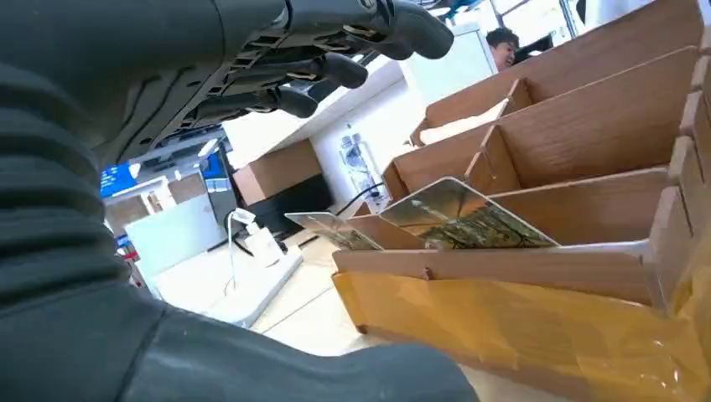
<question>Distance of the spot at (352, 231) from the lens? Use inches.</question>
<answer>8.7 in</answer>
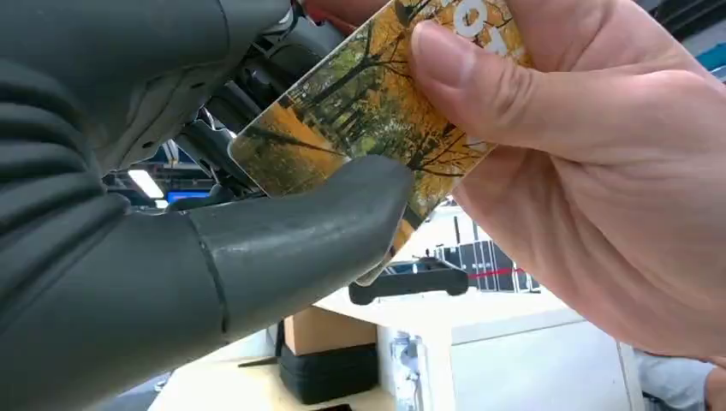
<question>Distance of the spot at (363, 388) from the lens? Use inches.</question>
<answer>35.1 in</answer>
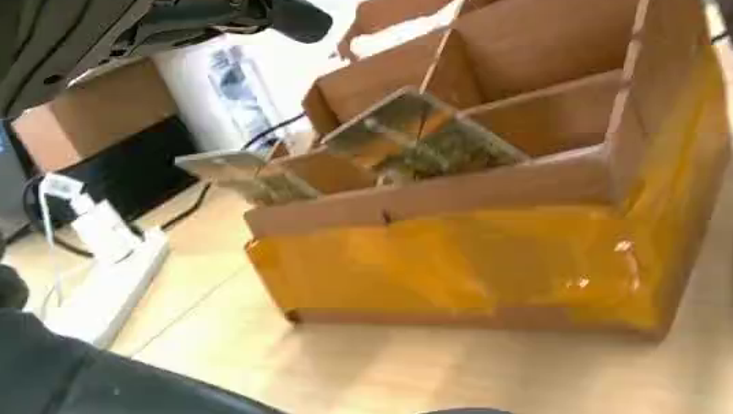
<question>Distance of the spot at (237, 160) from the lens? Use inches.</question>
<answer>10.3 in</answer>
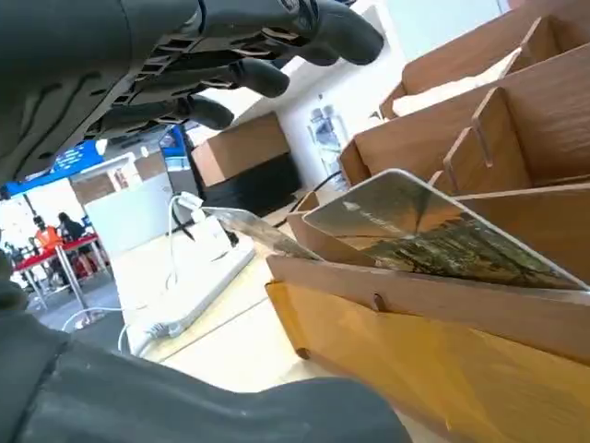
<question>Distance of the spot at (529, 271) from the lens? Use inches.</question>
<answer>3.8 in</answer>
